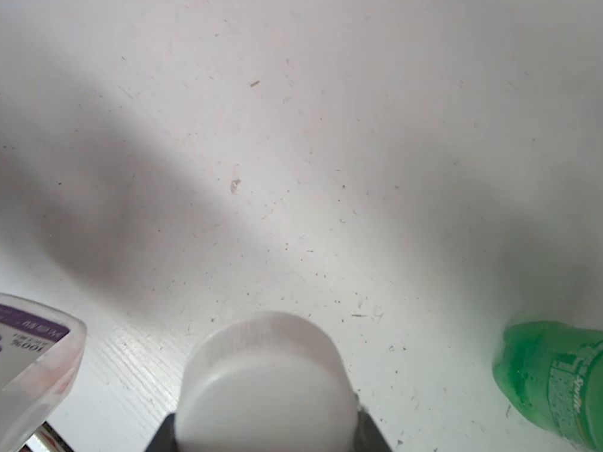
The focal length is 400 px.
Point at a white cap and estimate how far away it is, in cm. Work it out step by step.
Position in the image: (268, 402)
Opposite edges: (179, 448), (348, 380)
Span in pixels = √((348 - 179)² + (448 - 380)²) = 182 px
True span ≈ 3.6 cm
Distance from the camera = focal length × true span / span in pixels = 400 × 3.6 / 182 = 7.9 cm
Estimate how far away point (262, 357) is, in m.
0.077
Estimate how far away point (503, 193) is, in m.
0.310
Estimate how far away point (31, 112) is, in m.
0.331
